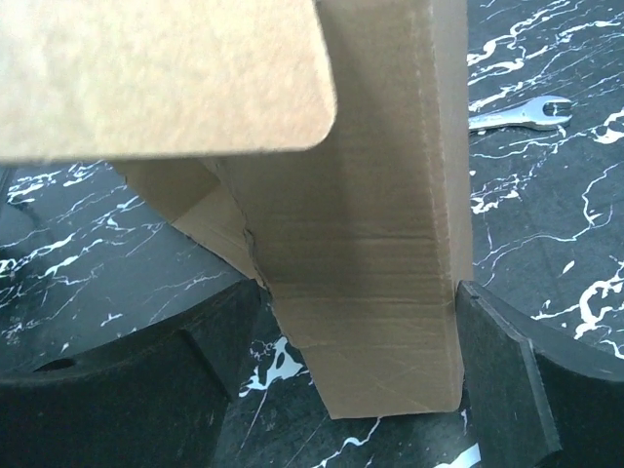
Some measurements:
Query: If the small silver wrench at column 526, row 116 slid straight toward the gripper, which way would it move across this image, left or right? Answer in JSON.
Result: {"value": "left"}
Query: Does the small silver wrench at column 526, row 116 appear somewhere other than left of the photo's centre? Answer in JSON.
Result: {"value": "yes"}
